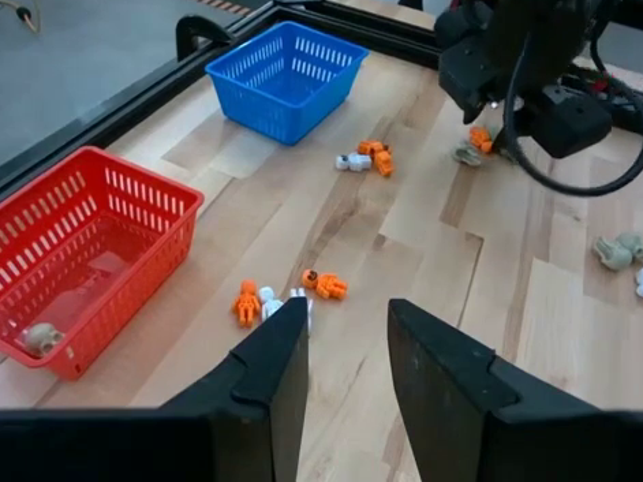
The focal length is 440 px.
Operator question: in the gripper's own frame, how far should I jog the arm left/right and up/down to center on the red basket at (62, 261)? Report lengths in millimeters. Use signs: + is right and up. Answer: (-200, -74)
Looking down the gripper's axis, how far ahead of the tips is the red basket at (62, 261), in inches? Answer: 8.4
